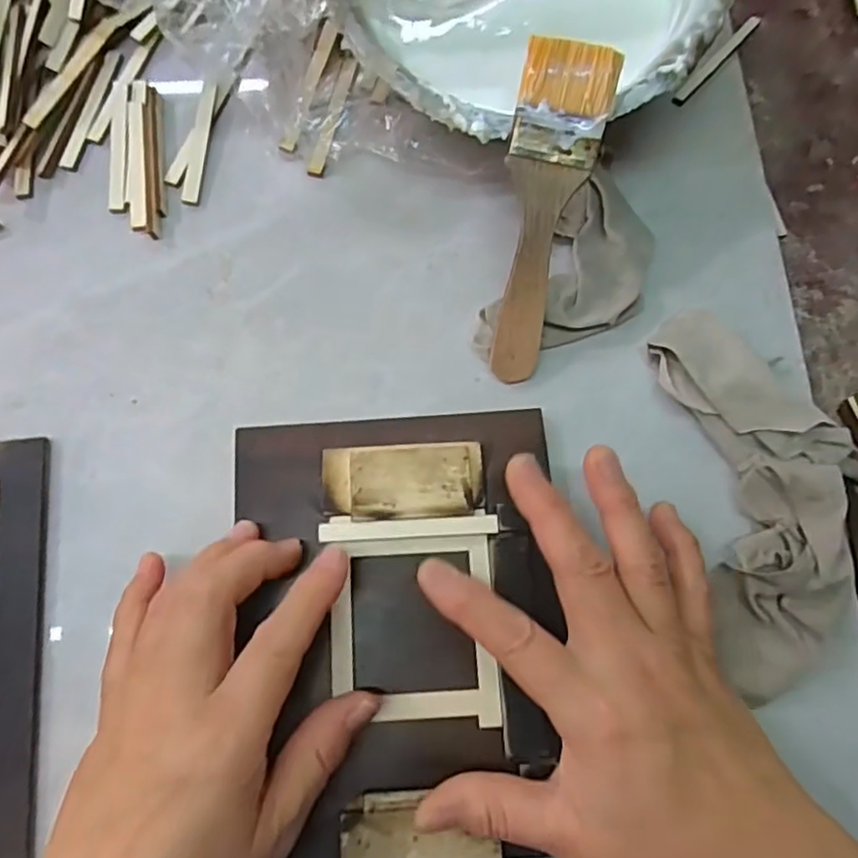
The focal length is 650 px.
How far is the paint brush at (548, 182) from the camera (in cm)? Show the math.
Edge pixels: (578, 41), (508, 384)
Real size across the line of sight ≈ 16.4 cm
Size in pixels = √((578 − 508)² + (384 − 41)²) = 350 px
Depth = focal length × real size / size in pixels = 650 × 16.4 / 350 = 30.5 cm
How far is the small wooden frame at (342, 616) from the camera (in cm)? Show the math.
Edge pixels: (409, 519), (409, 721)
Real size across the line of sight ≈ 8.7 cm
Size in pixels = 721 − 519 = 202 px
Depth = focal length × real size / size in pixels = 650 × 8.7 / 202 = 28.0 cm
